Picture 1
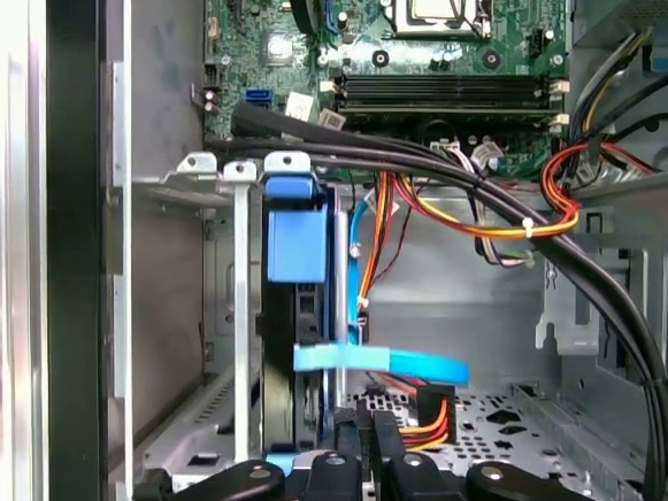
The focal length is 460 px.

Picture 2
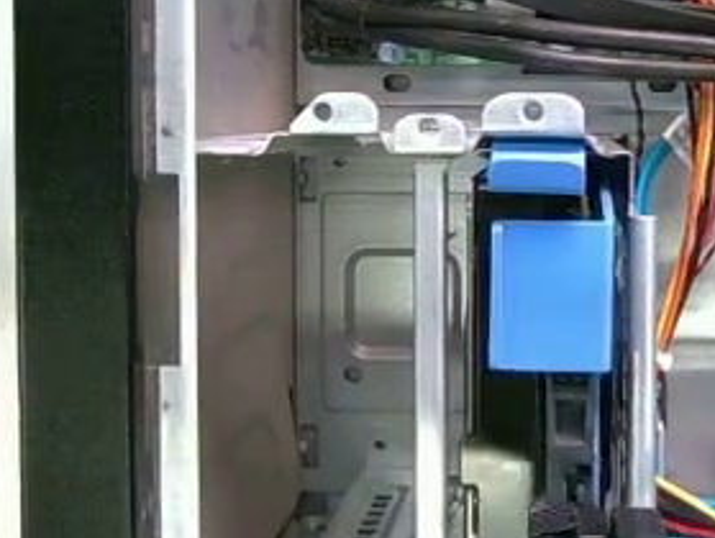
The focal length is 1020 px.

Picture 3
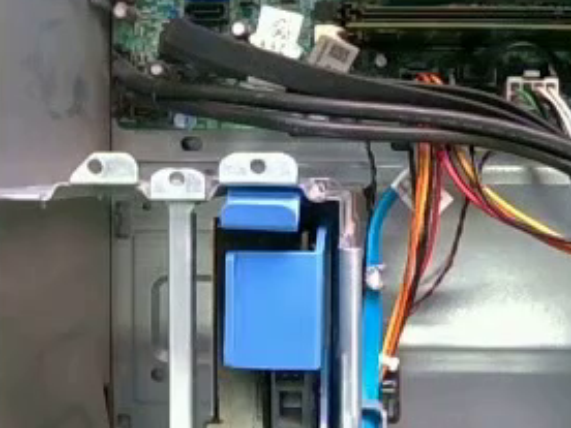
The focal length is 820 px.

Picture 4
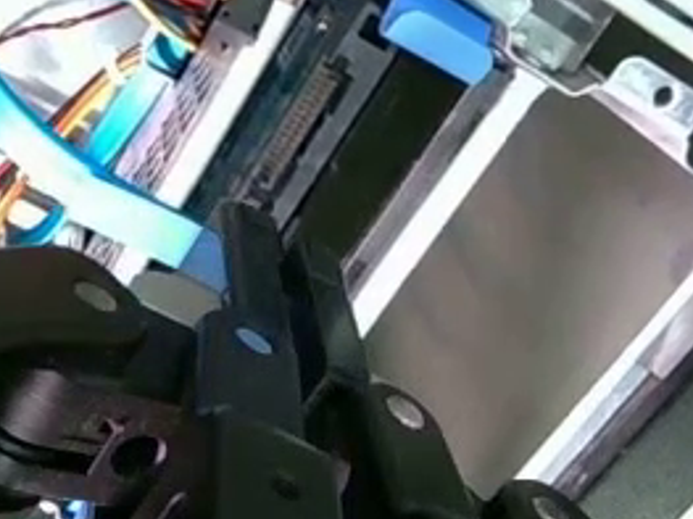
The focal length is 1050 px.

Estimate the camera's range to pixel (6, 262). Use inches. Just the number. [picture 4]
4.2
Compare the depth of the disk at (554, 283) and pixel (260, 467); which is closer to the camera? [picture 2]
disk at (554, 283)
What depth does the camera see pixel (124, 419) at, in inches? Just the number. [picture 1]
6.5
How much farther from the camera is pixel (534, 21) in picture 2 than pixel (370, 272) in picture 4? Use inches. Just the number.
2.0
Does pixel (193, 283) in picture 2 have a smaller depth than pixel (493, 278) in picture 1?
yes
